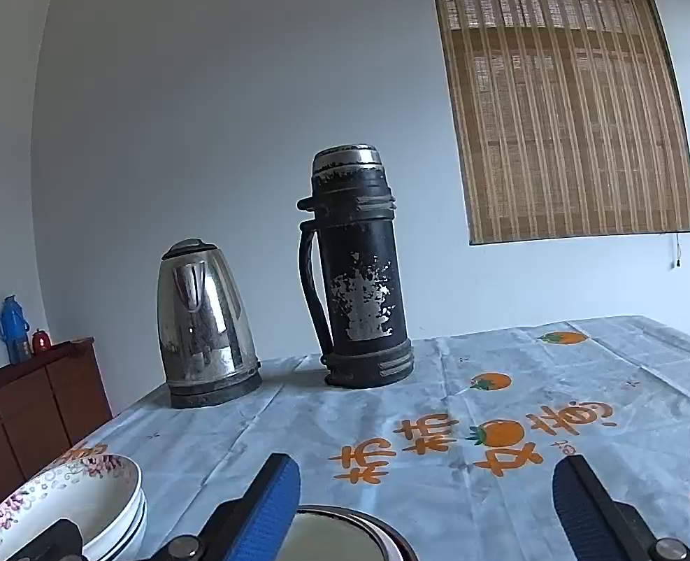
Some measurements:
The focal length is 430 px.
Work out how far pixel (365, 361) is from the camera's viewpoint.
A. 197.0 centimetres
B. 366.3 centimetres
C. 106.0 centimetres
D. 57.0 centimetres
D. 57.0 centimetres
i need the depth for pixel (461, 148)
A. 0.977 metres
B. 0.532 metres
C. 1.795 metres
C. 1.795 metres
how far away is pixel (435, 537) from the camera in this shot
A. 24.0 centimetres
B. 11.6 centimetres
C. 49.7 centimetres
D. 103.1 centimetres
A. 24.0 centimetres
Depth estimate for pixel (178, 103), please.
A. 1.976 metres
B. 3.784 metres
A. 1.976 metres
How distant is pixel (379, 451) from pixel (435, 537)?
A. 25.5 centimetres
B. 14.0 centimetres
B. 14.0 centimetres
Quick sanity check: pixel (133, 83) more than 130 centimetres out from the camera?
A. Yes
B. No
A. Yes
